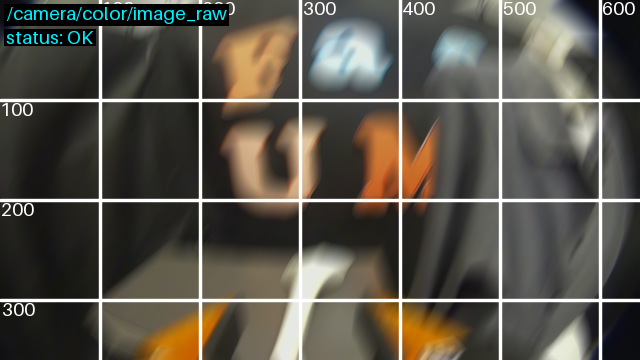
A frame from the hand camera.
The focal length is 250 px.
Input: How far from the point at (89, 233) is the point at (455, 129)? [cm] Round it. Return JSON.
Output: {"value_cm": 90}
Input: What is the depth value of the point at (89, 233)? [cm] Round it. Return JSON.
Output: {"value_cm": 48}
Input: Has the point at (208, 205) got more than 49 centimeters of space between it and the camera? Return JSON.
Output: {"value": true}
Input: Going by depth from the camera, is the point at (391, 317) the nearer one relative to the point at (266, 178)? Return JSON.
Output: {"value": true}
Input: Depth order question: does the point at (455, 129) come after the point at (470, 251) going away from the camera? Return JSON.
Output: {"value": true}
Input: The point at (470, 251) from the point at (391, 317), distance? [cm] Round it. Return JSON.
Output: {"value_cm": 11}
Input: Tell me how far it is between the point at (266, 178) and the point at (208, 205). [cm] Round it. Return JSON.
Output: {"value_cm": 31}
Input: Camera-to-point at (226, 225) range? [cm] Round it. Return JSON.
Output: {"value_cm": 98}
